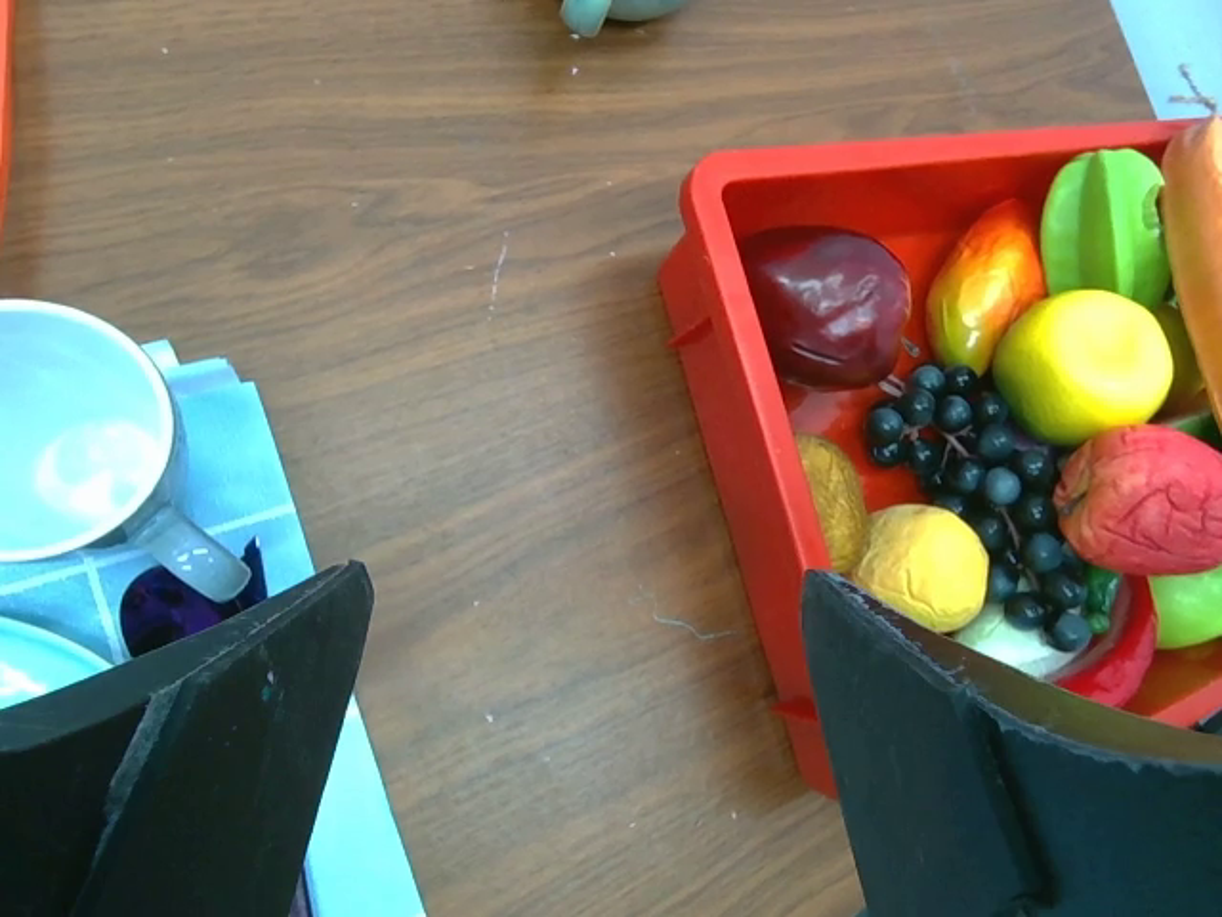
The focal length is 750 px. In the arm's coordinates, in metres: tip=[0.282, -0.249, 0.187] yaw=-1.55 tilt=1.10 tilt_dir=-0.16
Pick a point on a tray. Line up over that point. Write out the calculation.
Tray: pixel (736, 383)
Spot straight below the gripper: (460, 611)
Error right in the image ~ 0.093 m
Error up in the image ~ 0.087 m
Image right, in the arm's axes = (cos(yaw), sin(yaw)) = (cos(-1.55), sin(-1.55)) = (0.021, -1.000)
Image up, in the arm's axes = (-sin(yaw), cos(yaw)) = (1.000, 0.021)
Move = error right * image right + error up * image up = 0.093 * (0.021, -1.000) + 0.087 * (1.000, 0.021) = (0.089, -0.091) m
Goal = tip + move = (0.282, -0.249) + (0.089, -0.091) = (0.371, -0.340) m
Distance to move = sqrt(0.089**2 + (-0.091)**2) = 0.127 m
Lined up before moving (within 0.02 m)? 0.127 >= 0.02, so no
